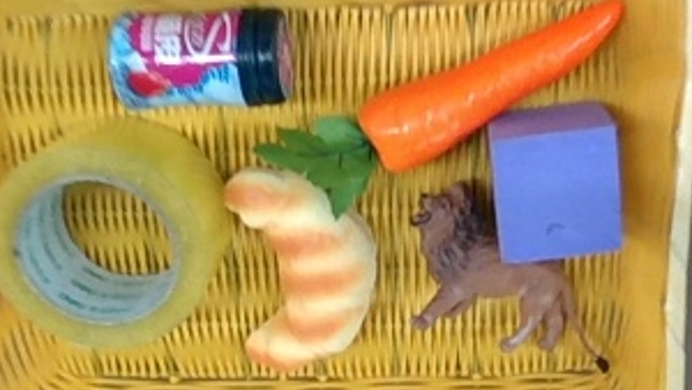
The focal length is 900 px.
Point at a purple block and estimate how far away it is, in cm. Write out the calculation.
Position in the image: (557, 169)
Edges: (549, 106), (564, 257)
Span in the image = sqrt((564 - 549)^2 + (257 - 106)^2) = 152 px
Real span: about 7.5 cm
Distance from the camera = focal length * real span / span in the image = 900 * 7.5 / 152 = 44.4 cm
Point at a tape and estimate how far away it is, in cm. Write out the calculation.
Position in the image: (86, 303)
Edges: (74, 138), (149, 340)
Span in the image = sqrt((149 - 74)^2 + (340 - 138)^2) = 215 px
Real span: about 11.0 cm
Distance from the camera = focal length * real span / span in the image = 900 * 11.0 / 215 = 46.0 cm
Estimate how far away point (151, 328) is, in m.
0.46
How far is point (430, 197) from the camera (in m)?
0.46
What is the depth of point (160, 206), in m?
0.43
